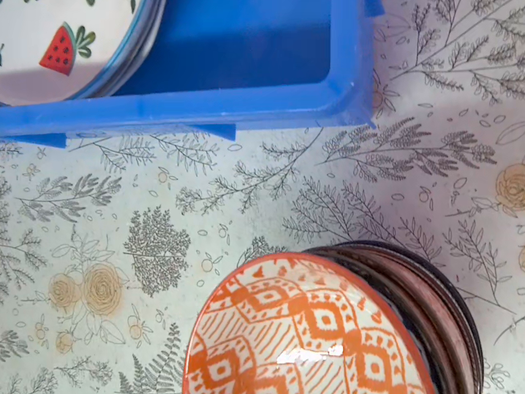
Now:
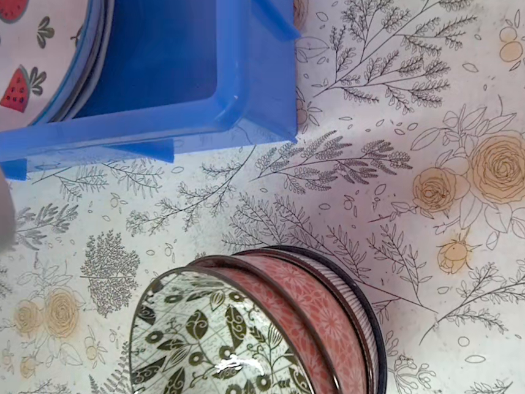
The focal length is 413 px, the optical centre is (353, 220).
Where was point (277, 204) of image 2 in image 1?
[346, 191]
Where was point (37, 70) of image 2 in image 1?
[85, 30]
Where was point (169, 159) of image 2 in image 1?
[231, 136]
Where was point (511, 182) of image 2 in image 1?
out of view
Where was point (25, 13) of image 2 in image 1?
out of view
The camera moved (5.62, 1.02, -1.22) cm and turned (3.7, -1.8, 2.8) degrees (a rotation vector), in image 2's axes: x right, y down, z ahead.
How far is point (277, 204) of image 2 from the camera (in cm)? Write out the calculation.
In image 1: (346, 191)
Lens distortion: small
With the camera's turn undone = (346, 191) rotated by (-3.7, 1.8, -2.8) degrees = (358, 218)
Shift in x = 358 - 277 = 81 px
Pixels from centre = 358 - 353 = 5 px
Depth = (focal length × move right - pixels from centre × move ahead) / shift = (413 × 5.62 - 5 × (-1.22)) / 81 = (2321.06 - (-6.1)) / 81 = 2327.16 / 81 = 28.7 cm
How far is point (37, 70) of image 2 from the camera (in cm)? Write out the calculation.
In image 1: (85, 30)
Lens distortion: small, but non-square pixels can throw off triangulation
Depth by eye ≈ 31.1 cm
